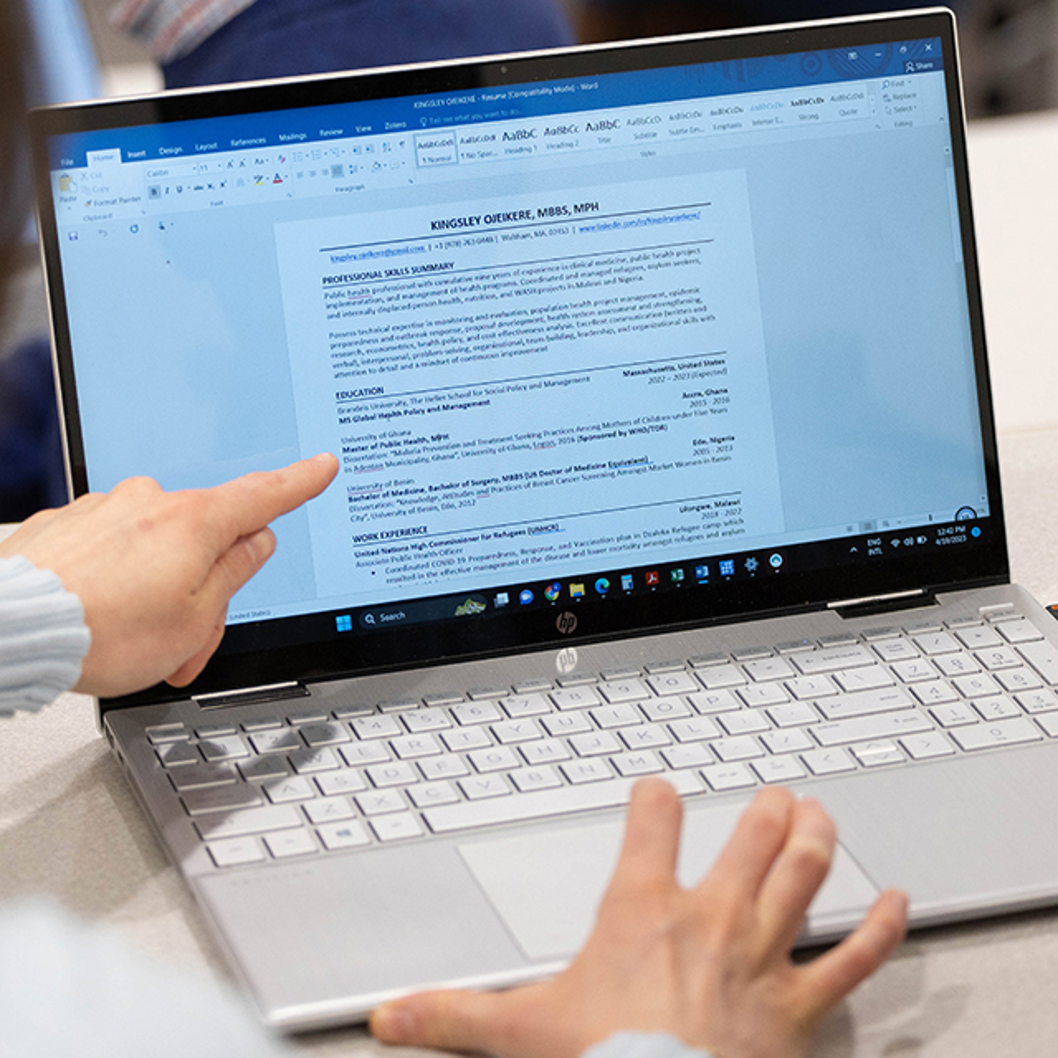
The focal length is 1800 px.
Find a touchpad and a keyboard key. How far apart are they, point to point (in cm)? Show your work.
Touchpad: pixel (589, 860), depth ≈ 57.4 cm
Keyboard key: pixel (546, 804), depth ≈ 59.6 cm
Difference across the image ≈ 2.0 cm
Depth difference = 59.6 − 57.4 = 2.2 cm
Distance = √(difference across the image² + depth difference²) = √(2.0² + 2.2²) = 3.0 cm
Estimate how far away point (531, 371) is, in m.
0.668
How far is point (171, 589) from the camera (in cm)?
58.9
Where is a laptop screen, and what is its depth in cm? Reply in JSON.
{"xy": [546, 331], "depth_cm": 66.8}
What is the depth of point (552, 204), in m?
0.668
